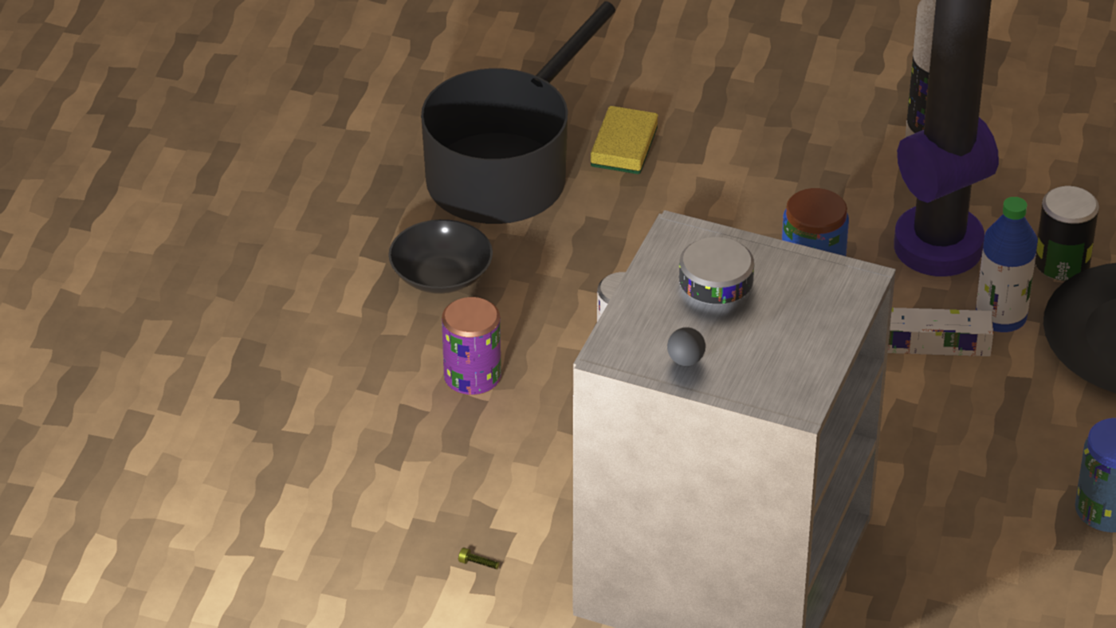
How much distance separates the camera from the can at pixel column 1066, row 232? Reply in plain English.
Answer:
About 4.16 m.
Of the spot at column 846, row 292 and the bowl at pixel column 440, row 255, which has the smaller depth? Reply in plain English.
Answer:
the spot at column 846, row 292
Is the camera more than 2 m away from the spot at column 967, row 375? Write 1 for yes and 0 for no.
Answer:
1
